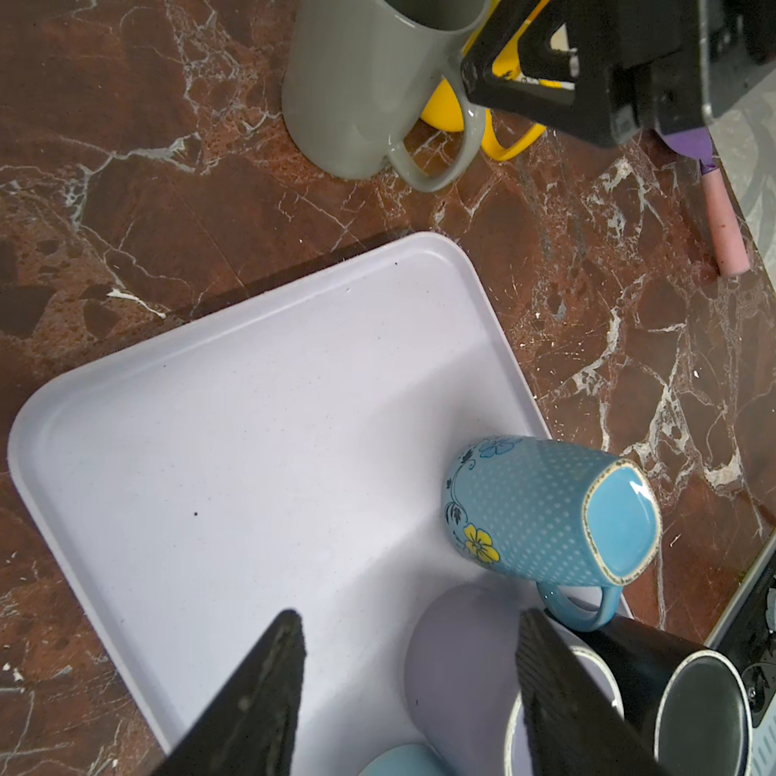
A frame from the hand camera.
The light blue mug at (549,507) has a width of 0.112 m.
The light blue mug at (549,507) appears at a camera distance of 0.210 m.
